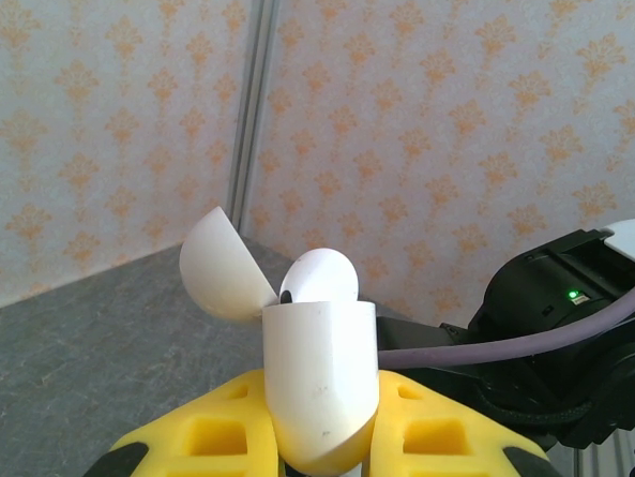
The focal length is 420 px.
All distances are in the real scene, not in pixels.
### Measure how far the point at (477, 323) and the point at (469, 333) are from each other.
Around 0.016 metres, point to point.

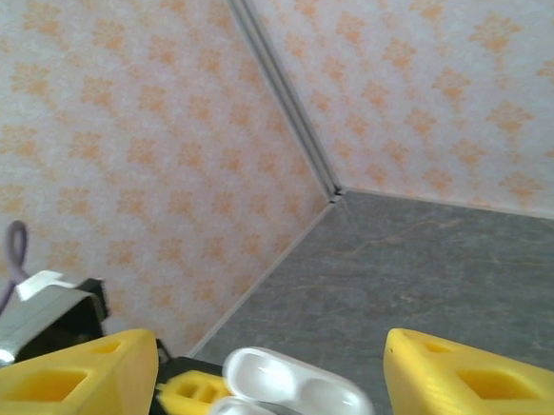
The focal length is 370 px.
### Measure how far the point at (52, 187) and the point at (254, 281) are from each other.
Around 0.461 metres, point to point.

